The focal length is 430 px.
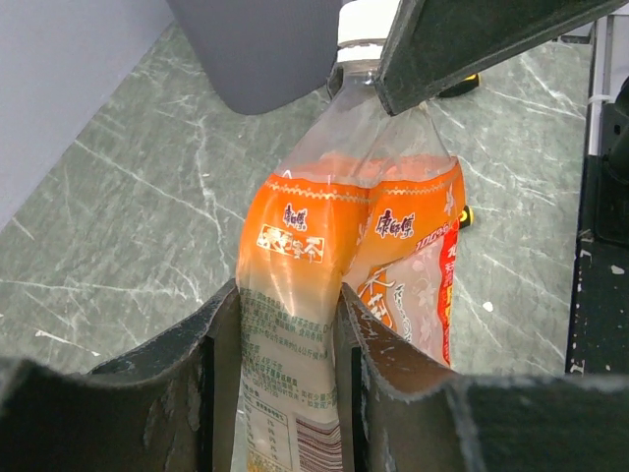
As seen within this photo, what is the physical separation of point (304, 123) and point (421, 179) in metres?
0.465

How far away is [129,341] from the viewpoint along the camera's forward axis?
462 millimetres

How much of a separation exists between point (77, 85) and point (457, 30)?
0.694m

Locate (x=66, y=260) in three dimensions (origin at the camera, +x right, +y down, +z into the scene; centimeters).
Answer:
(-31.7, 3.1, 53.5)

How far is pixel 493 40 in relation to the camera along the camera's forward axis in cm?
12.6

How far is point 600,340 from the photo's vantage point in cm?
38.6

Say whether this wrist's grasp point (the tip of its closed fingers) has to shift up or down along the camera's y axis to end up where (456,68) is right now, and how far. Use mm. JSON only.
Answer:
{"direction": "up", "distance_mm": 68}

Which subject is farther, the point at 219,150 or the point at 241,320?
the point at 219,150

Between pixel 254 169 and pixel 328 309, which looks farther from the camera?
pixel 254 169

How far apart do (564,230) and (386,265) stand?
377 millimetres

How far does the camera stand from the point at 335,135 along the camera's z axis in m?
0.141

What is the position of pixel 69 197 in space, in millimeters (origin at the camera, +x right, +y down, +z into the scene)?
(-348, -55, 593)

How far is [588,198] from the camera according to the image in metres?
0.460

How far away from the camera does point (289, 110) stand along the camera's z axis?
2.013 ft

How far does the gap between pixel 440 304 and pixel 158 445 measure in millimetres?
159

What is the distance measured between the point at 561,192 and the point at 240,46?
41.5 centimetres

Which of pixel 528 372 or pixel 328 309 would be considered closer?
pixel 328 309

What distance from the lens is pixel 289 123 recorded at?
60.1cm

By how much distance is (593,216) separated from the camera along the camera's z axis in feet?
1.472

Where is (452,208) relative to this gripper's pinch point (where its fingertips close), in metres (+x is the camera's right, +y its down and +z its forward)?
(0.064, -0.029, 0.025)

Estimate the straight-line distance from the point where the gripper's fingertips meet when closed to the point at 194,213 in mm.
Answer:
421

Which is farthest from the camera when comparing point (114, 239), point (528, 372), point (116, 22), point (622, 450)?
point (116, 22)

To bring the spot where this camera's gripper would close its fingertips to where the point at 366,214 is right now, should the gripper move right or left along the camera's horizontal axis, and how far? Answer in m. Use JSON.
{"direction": "right", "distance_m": 0.025}

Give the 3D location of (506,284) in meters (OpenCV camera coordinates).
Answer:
(0.194, 0.049, 0.429)

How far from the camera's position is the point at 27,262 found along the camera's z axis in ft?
1.786

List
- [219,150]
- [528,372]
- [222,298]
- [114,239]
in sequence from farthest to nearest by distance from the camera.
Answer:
[219,150] > [114,239] > [528,372] > [222,298]

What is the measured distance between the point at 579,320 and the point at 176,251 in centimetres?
43.8
